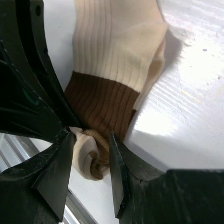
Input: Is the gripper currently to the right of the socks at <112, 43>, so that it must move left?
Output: No
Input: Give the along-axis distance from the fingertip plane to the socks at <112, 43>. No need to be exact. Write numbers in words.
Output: Sixty-seven millimetres
